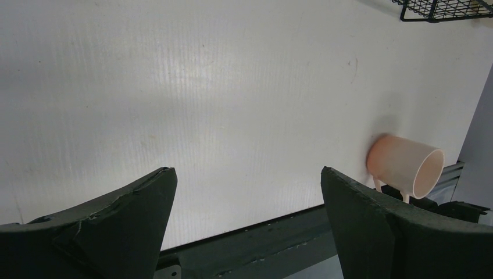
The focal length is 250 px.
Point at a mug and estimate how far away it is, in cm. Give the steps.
Position in the image: (404, 162)
Edge pixels: (397, 188), (411, 141)
Size in the image = √((411 - 397)² + (188 - 141)²) = 49 px
Actual size ≈ 8.3 cm
Depth = focal length × actual size / size in the image = 250 × 8.3 / 49 = 42.3 cm
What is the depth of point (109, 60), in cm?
21.6
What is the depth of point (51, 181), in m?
0.22
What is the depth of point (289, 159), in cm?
35.9
